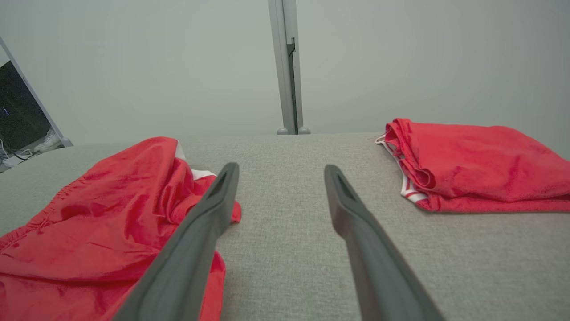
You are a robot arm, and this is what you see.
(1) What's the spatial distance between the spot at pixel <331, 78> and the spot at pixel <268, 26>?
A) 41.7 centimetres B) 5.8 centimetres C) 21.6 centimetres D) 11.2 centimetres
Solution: C
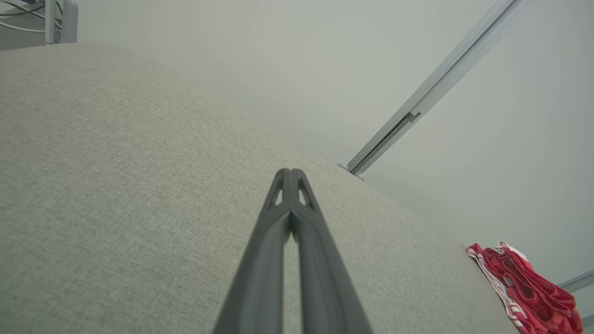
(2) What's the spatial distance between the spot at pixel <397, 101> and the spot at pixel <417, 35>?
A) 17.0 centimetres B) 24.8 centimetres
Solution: A
